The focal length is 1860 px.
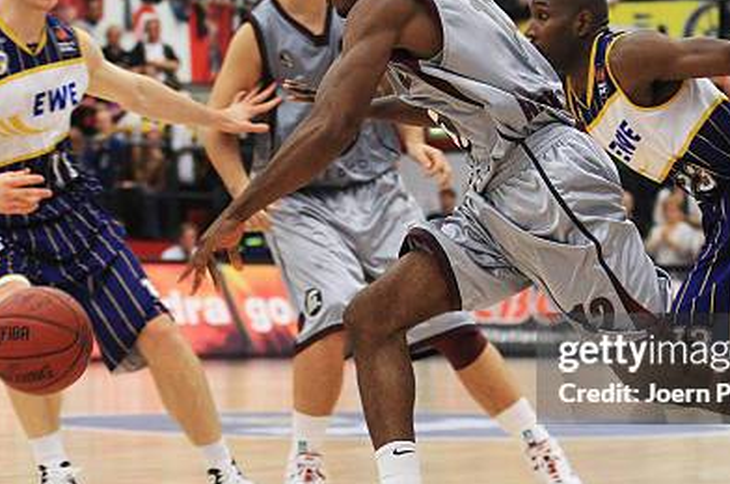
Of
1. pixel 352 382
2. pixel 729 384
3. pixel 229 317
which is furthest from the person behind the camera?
pixel 229 317

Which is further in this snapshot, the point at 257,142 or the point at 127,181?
the point at 127,181

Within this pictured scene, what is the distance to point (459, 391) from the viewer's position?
13.8 m

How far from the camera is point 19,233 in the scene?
265 inches

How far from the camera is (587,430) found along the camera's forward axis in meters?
10.5

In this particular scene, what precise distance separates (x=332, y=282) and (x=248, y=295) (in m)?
10.3

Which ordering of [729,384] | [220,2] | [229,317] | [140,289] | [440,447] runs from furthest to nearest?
[220,2]
[229,317]
[440,447]
[140,289]
[729,384]

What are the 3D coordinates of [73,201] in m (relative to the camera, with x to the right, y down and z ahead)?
(-1.06, -0.15, 6.81)

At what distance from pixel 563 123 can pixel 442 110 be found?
1.32 feet

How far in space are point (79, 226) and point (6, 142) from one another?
15.5 inches

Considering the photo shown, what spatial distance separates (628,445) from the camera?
9605 mm

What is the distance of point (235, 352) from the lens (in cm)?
1726

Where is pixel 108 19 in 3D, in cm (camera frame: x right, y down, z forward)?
(-296, -257, 2167)

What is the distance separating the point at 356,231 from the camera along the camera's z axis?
24.2ft

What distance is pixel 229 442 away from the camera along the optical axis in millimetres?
9791

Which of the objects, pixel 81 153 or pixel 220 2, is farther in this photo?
pixel 220 2

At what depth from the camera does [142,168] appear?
19.2 metres

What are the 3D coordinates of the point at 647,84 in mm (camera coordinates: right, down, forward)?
(847, -473, 5566)

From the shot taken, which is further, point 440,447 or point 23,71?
point 440,447

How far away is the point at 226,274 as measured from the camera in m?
17.4

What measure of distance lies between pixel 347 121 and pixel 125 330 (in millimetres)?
1900

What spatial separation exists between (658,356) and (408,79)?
1.12 m

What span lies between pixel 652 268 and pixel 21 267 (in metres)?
2.31
